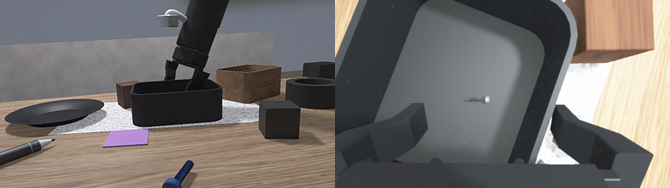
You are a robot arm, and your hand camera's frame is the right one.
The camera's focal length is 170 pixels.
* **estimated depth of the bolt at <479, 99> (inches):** 7
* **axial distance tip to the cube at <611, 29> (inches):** 1
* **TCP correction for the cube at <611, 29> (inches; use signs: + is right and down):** 4, -2
